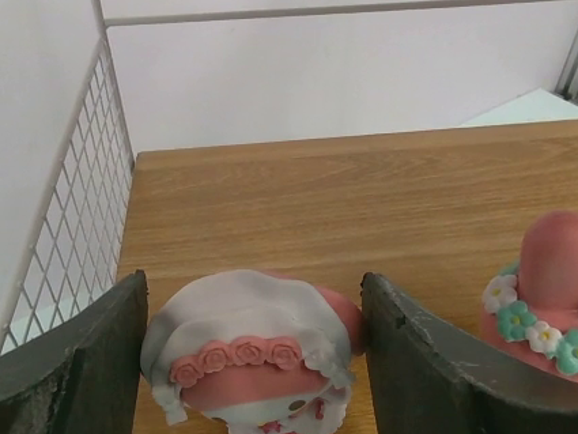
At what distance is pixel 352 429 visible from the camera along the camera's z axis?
16.7 cm

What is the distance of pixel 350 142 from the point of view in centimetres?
28.5

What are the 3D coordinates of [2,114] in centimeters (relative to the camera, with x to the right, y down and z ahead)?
(-21.3, -7.6, 38.2)

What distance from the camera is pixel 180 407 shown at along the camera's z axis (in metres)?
0.124

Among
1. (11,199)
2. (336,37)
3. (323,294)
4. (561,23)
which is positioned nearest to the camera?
(323,294)

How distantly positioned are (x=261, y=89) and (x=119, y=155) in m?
0.288

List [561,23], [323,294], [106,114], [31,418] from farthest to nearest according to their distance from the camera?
[561,23] > [106,114] > [323,294] > [31,418]

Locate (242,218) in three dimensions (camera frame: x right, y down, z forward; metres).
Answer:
(-0.021, 0.001, 0.241)

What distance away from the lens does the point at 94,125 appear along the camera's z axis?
0.208m

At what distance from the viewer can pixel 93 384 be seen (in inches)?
3.76

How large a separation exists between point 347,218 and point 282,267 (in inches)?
1.62

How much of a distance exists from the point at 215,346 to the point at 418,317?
0.043m

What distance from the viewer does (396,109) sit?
0.655 metres

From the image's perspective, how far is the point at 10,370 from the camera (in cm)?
8.0

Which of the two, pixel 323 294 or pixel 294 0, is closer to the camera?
pixel 323 294

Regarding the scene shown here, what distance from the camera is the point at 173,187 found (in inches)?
10.24

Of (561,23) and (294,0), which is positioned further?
(561,23)

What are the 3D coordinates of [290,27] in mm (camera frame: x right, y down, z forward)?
(1, -175, 495)

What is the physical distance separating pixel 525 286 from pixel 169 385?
9.2 centimetres

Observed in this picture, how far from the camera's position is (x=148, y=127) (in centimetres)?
46.6

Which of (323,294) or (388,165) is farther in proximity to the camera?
(388,165)

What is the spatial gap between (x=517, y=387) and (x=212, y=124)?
18.03 inches
